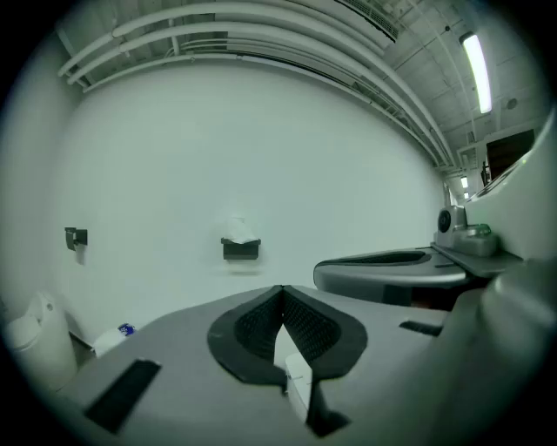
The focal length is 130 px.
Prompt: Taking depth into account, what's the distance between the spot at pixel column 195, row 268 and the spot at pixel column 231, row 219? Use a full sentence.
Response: The spot at pixel column 195, row 268 and the spot at pixel column 231, row 219 sit about 0.311 meters from each other.

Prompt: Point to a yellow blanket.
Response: No yellow blanket in view, so I can't say.

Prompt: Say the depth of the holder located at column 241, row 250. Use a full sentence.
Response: Measured from the camera, the holder located at column 241, row 250 is 0.616 meters away.

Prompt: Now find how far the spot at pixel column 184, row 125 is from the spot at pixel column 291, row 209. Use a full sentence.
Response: The distance separating the spot at pixel column 291, row 209 and the spot at pixel column 184, row 125 is roughly 0.808 meters.

